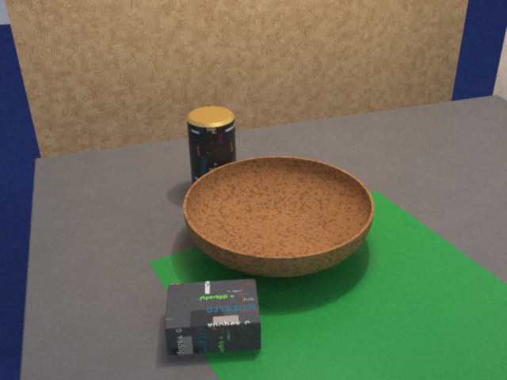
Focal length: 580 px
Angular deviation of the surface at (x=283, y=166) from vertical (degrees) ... 10°
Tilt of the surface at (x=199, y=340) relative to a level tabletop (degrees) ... 90°
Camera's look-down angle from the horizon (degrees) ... 31°
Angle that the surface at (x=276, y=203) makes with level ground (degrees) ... 26°
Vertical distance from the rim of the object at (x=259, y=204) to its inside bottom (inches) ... 2 inches
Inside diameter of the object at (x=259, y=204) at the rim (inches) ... 9 inches
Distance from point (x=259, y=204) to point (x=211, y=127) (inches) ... 5 inches
